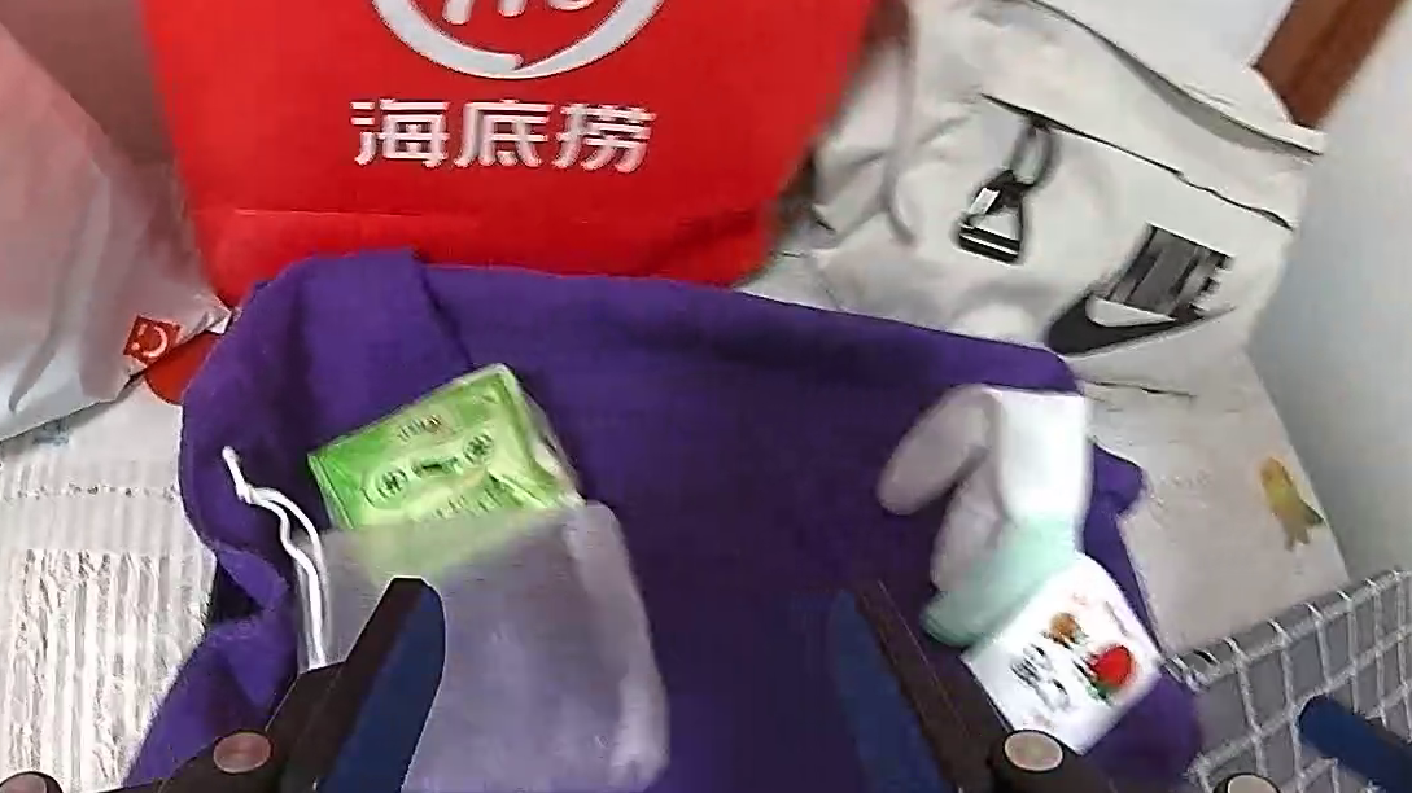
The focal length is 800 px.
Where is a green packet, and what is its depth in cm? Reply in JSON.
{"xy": [472, 448], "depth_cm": 24.8}
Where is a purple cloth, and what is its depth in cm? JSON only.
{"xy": [731, 424], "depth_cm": 30.5}
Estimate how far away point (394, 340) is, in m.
0.271
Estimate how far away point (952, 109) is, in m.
0.294
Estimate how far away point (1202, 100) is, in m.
0.288
